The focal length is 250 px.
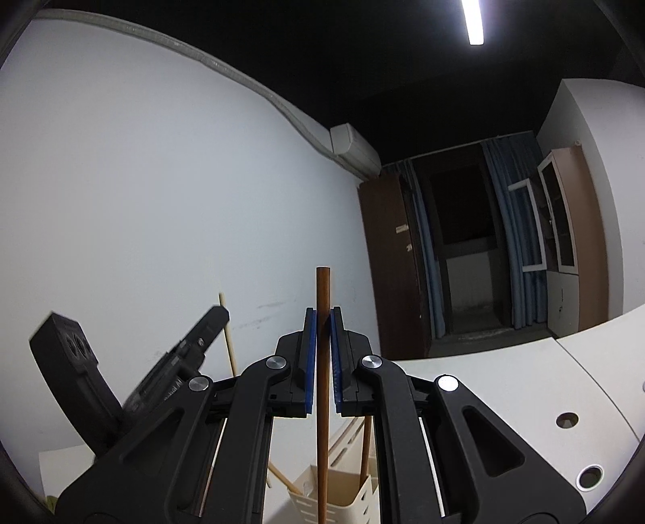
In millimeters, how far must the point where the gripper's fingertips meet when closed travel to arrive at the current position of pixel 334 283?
1575

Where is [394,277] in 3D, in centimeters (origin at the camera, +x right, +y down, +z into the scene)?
(65.3, 20.5, 217.6)

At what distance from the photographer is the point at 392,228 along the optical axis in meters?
2.171

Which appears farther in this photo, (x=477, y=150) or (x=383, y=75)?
(x=477, y=150)

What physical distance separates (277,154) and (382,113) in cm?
143.0

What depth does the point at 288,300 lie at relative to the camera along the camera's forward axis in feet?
4.173

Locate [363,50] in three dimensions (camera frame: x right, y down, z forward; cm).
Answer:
(31.7, -158.7, 141.2)

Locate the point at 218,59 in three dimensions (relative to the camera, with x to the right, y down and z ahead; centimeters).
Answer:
(-61.6, -115.8, 102.2)

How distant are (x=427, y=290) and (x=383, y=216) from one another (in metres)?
1.012

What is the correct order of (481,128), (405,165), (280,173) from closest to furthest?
(280,173)
(481,128)
(405,165)

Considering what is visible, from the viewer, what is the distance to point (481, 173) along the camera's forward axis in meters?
2.453

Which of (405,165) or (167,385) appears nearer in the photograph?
(167,385)

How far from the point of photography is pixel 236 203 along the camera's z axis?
1071mm

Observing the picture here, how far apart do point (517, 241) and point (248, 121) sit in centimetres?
282.2

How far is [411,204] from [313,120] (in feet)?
4.344

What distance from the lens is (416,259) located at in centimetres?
214.7

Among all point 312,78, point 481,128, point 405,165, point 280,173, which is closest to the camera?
point 280,173

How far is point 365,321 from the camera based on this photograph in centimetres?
202.7

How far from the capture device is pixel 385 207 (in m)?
2.197

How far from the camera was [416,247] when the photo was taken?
2248 millimetres

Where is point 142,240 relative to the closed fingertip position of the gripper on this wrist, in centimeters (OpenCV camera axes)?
(-61.3, -8.4, 54.4)

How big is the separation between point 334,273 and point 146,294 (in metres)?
1.248

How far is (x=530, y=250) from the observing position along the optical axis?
6.661 ft

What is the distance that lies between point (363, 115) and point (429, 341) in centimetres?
244.5

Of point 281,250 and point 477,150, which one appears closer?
point 281,250

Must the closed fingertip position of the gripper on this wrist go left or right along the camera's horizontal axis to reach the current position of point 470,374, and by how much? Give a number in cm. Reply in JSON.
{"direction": "right", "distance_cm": 44.8}

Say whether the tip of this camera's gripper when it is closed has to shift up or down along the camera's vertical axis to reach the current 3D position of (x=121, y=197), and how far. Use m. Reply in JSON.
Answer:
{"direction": "up", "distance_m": 0.230}
